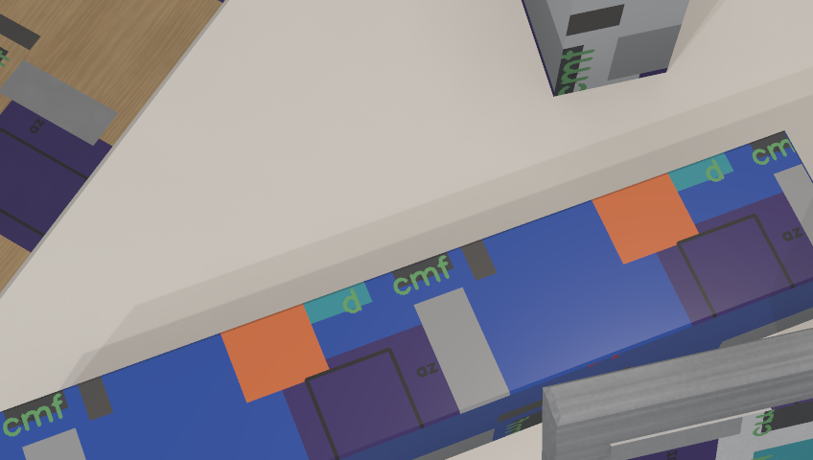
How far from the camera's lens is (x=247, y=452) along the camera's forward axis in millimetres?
419

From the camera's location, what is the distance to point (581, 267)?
0.442m

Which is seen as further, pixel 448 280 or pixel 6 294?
pixel 6 294

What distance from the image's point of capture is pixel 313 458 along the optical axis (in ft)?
1.373

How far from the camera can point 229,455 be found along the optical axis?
418 millimetres

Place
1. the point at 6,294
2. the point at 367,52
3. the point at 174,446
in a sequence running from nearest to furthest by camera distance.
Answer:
1. the point at 174,446
2. the point at 6,294
3. the point at 367,52

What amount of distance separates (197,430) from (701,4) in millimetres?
214

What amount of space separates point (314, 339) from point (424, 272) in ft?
0.112

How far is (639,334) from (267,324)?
0.096m

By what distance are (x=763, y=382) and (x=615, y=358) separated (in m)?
0.168

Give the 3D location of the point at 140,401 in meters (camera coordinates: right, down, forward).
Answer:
(-0.067, 0.043, 0.424)

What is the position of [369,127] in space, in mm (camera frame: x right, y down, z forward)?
(-11, -31, 501)

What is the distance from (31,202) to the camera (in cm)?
153.8

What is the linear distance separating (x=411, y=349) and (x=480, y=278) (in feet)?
0.089

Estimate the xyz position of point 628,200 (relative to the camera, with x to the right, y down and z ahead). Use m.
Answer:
(0.060, -0.008, 0.450)

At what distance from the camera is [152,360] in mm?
428

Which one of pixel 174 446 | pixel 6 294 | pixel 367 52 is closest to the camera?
pixel 174 446

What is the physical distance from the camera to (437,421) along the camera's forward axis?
42.4 centimetres

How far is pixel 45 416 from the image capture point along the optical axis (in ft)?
1.383

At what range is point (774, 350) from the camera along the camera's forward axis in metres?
0.269

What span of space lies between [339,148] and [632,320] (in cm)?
11.1
